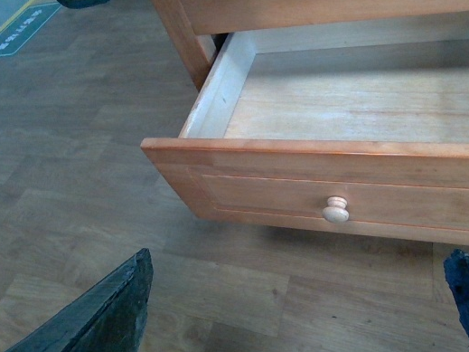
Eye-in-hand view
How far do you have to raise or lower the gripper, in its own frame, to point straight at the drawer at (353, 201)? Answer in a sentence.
For the arm to point straight at the drawer at (353, 201), its up/down shift in the gripper's frame is 11.6 cm down.
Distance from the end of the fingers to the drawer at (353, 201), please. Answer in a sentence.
The drawer at (353, 201) sits 24.5 cm from the gripper's fingertips.
